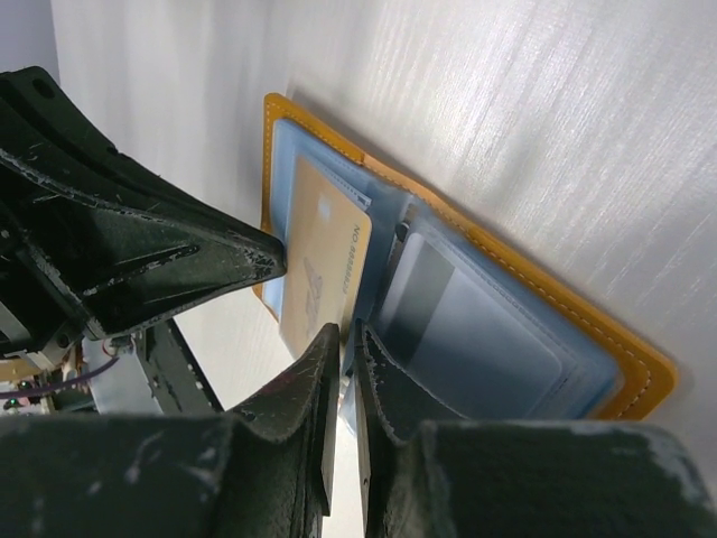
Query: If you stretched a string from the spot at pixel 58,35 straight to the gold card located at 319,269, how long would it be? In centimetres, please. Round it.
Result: Just about 55 cm.
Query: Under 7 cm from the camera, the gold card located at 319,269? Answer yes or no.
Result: No.
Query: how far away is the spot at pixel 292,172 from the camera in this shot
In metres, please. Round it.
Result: It's about 0.17 m away.
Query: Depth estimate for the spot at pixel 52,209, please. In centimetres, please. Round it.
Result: Looks like 16 cm.
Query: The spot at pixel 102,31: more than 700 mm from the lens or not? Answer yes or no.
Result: No.
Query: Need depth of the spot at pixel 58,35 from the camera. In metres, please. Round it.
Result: 0.50 m, roughly.
